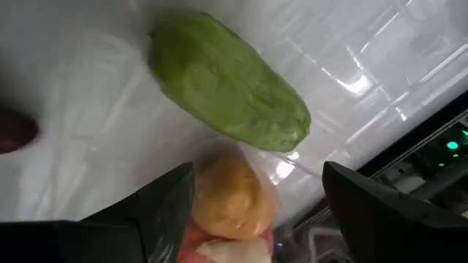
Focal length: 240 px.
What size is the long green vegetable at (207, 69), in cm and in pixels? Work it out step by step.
Physical size ~ 10.3 cm
Opposite edges: (152, 27), (300, 142)
Size in the image = sqrt((300 - 152)**2 + (142 - 27)**2) = 187 px
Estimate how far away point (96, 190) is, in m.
0.171
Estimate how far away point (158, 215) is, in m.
0.069
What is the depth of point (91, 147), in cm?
14.4
